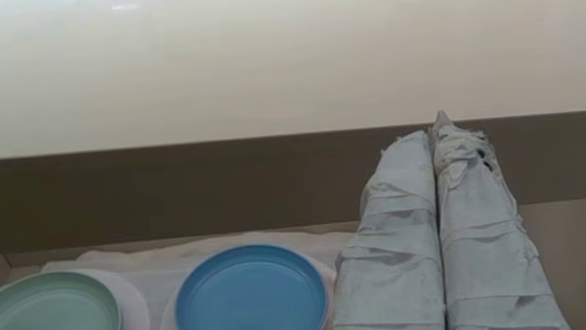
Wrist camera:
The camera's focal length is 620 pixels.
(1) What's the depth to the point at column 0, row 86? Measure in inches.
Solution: 20.1 in
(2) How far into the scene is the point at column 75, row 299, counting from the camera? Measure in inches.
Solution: 33.8 in
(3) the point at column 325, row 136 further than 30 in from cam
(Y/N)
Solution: N
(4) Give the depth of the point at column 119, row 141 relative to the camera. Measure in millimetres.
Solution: 443 mm
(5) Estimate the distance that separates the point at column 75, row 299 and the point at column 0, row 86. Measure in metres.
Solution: 0.428 m
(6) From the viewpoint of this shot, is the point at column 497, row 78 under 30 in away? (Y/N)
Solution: Y
